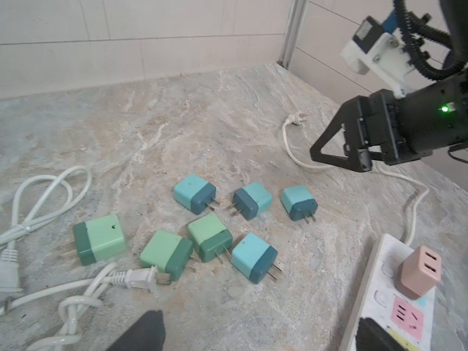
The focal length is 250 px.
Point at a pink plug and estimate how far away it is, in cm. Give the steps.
Pixel: (418, 270)
Edge pixels: (403, 287), (439, 255)
Apparent span = sqrt((439 - 403)**2 + (287 - 255)**2) = 48 px
True span ~ 5.4 cm
Distance from the camera = focal length * true span / apparent span = 250 * 5.4 / 48 = 28.1 cm
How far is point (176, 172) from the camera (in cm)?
40.4
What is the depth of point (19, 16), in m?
0.42
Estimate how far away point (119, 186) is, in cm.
36.2
